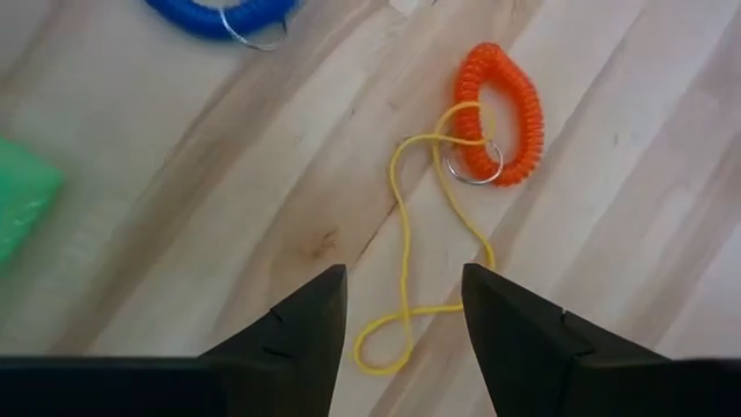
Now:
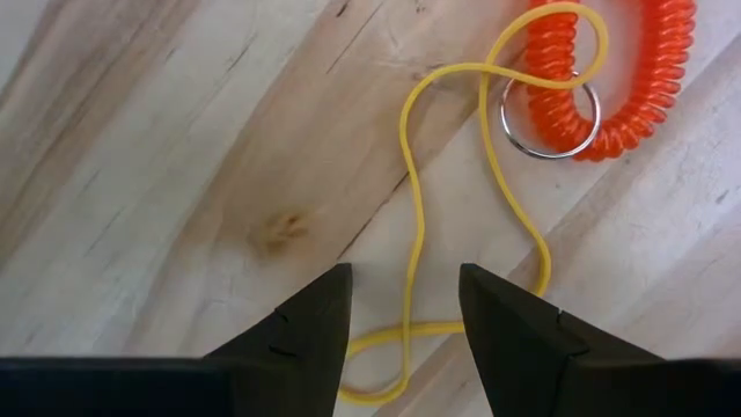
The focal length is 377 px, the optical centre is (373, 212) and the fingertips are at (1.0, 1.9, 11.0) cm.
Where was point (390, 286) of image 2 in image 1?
[390, 279]
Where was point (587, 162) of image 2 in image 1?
[503, 187]
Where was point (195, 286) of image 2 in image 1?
[262, 287]
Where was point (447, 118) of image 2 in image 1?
[417, 168]
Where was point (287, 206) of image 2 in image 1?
[324, 227]
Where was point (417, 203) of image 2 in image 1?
[404, 220]
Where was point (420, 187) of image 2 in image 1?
[406, 209]
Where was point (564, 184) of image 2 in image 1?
[493, 204]
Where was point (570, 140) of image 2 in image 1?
[489, 173]
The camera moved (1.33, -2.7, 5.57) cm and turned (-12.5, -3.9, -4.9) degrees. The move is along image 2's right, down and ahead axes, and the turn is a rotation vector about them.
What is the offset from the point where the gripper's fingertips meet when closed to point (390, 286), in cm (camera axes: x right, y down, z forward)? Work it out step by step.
In image 1: (390, 279)
Lens distortion: small
With the camera's turn undone = (390, 279) rotated by (12.5, 3.9, 4.9) degrees = (413, 199)
Shift in y = 199 - 286 = -87 px
Pixels from centre = 199 - 212 = -13 px
Depth = (focal length * move down - pixels from centre * move ahead) / shift = (377 * (-2.7) - (-13) * 5.57) / (-87) = (-1017.9 - (-72.41)) / (-87) = -945.49 / (-87) = 10.9 cm
Right of the camera = (x - centre x) * depth / focal length = (390 - 373) * 10.9 / 377 = 0.5 cm
Down from the camera = (y - centre y) * depth / focal length = (286 - 212) * 10.9 / 377 = 2.1 cm
Offset = (right, down, depth) - fingertips = (0.5, 2.1, 10.9) - (1.0, 1.9, 11.0) = (-0.5, 0.2, -0.1) cm
Between the fingers? yes
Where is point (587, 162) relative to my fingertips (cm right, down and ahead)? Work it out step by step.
In image 1: (503, 187)
Lens distortion: small
With the camera's turn undone = (503, 187) rotated by (12.5, 3.9, 4.9) degrees = (543, 113)
Shift in y = 113 - 162 = -49 px
Pixels from centre = 113 - 212 = -99 px
Depth = (focal length * move down - pixels from centre * move ahead) / shift = (377 * (-2.7) - (-99) * 5.57) / (-49) = (-1017.9 - (-551.43)) / (-49) = -466.47 / (-49) = 9.5 cm
Right of the camera = (x - centre x) * depth / focal length = (587 - 373) * 9.5 / 377 = 5.4 cm
Down from the camera = (y - centre y) * depth / focal length = (162 - 212) * 9.5 / 377 = -1.3 cm
Offset = (right, down, depth) - fingertips = (5.4, -1.3, 9.5) - (1.0, 1.9, 11.0) = (4.4, -3.2, -1.5) cm
Between the fingers? no
